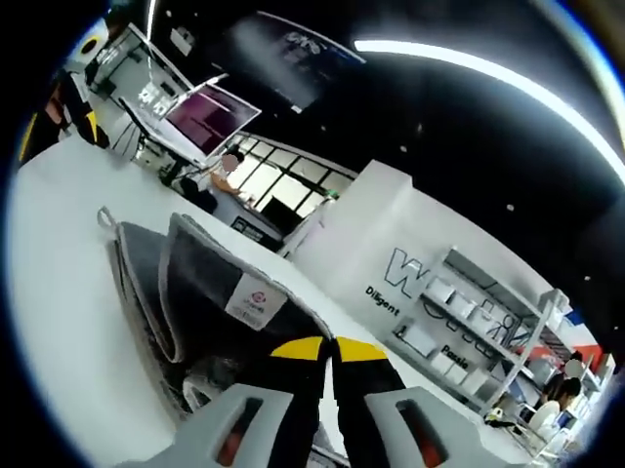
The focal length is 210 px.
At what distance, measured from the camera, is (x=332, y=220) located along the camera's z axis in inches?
114.73

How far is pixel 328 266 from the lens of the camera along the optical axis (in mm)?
2710

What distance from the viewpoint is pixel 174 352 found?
0.110m

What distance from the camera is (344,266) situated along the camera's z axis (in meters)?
2.745

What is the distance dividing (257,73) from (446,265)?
271.9 cm

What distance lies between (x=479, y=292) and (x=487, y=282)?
34.3 centimetres

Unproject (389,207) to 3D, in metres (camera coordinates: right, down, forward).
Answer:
(0.876, -0.500, 2.692)

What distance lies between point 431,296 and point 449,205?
1.594 m

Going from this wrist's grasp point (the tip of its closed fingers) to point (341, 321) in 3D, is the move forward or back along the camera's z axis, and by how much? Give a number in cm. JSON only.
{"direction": "forward", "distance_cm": 60.9}

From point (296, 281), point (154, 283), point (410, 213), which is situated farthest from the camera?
point (410, 213)

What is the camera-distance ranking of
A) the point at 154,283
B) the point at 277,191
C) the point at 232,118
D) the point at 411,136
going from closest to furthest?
the point at 154,283
the point at 232,118
the point at 411,136
the point at 277,191

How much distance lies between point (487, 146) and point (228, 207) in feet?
9.708

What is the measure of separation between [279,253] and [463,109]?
2.740 metres

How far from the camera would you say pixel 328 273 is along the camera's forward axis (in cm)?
268.6

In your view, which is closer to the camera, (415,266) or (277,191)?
(415,266)

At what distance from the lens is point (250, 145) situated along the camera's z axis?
5.338 m

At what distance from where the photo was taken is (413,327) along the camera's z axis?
1993mm

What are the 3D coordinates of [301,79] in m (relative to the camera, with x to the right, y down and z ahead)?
(-0.074, -0.517, 0.494)

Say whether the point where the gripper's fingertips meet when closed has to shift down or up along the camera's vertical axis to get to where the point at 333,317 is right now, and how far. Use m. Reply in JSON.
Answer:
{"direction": "down", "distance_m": 0.210}

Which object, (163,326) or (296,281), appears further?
(296,281)

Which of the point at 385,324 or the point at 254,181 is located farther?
the point at 254,181

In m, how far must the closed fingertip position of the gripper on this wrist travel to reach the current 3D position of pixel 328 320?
0.534

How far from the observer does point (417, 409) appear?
45mm

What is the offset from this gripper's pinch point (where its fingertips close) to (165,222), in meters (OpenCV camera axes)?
(-0.331, -0.098, 0.195)

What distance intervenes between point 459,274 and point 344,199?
6.342 ft

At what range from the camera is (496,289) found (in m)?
1.737

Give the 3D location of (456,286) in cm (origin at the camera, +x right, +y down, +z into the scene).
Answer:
(168.4, 54.2, 222.0)
